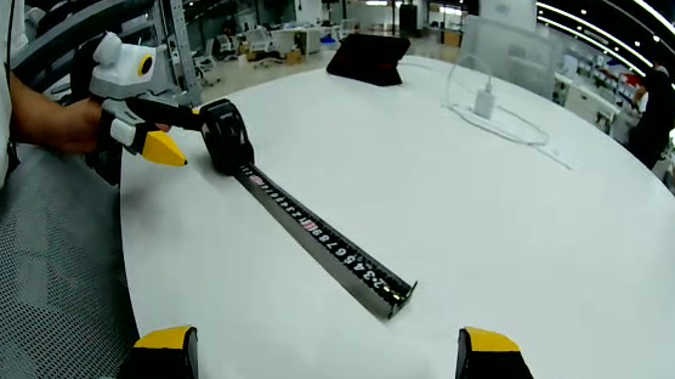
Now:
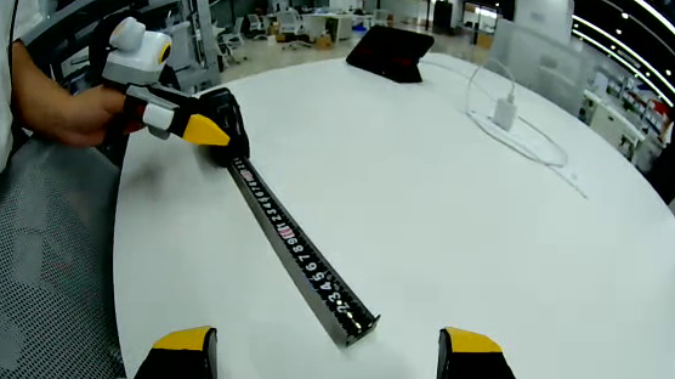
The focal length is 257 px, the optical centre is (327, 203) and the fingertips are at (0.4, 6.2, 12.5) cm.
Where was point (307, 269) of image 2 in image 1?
[338, 254]
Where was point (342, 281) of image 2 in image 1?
[373, 259]
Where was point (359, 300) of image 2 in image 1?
[393, 274]
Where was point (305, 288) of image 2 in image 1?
[338, 272]
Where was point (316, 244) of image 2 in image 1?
[340, 232]
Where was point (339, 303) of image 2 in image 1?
[374, 280]
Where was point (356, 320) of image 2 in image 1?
[394, 292]
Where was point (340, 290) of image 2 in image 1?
[373, 269]
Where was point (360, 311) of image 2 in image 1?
[396, 284]
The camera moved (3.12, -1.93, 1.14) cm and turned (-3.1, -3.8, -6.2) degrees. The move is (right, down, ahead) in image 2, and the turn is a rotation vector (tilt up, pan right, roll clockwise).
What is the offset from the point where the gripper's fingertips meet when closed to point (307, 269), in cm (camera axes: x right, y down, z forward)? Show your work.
Same point in image 1: (338, 254)
Lens distortion: small
With the camera's turn undone = (338, 254) rotated by (3.1, 3.8, 6.2) degrees = (350, 242)
Parallax in x = 350 - 307 = 43 px
Pixels from centre = 350 - 327 = 23 px
Depth = (focal length * move right - pixels from centre * move ahead) / parallax = (257 * 3.12 - 23 * 1.14) / 43 = (801.84 - 26.22) / 43 = 775.62 / 43 = 18.0 cm
Right of the camera = (x - centre x) * depth / focal length = (307 - 327) * 18.0 / 257 = -1.4 cm
Down from the camera = (y - centre y) * depth / focal length = (269 - 203) * 18.0 / 257 = 4.6 cm
From the fingertips = (right, down, depth) - fingertips = (-1.4, 4.6, 18.0) - (0.4, 6.2, 12.5) = (-1.8, -1.6, 5.5) cm
Is that point where the fingertips would close? no
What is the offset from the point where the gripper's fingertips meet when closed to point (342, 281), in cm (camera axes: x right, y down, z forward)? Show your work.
Same point in image 1: (373, 259)
Lens distortion: small
With the camera's turn undone = (373, 259) rotated by (3.1, 3.8, 6.2) degrees = (385, 251)
Parallax in x = 385 - 342 = 43 px
Pixels from centre = 385 - 327 = 58 px
Depth = (focal length * move right - pixels from centre * move ahead) / parallax = (257 * 3.12 - 58 * 1.14) / 43 = (801.84 - 66.12) / 43 = 735.72 / 43 = 17.1 cm
Right of the camera = (x - centre x) * depth / focal length = (342 - 327) * 17.1 / 257 = 1.0 cm
Down from the camera = (y - centre y) * depth / focal length = (281 - 203) * 17.1 / 257 = 5.2 cm
From the fingertips = (right, down, depth) - fingertips = (1.0, 5.2, 17.1) - (0.4, 6.2, 12.5) = (0.6, -1.0, 4.6) cm
Is that point where the fingertips would close? no
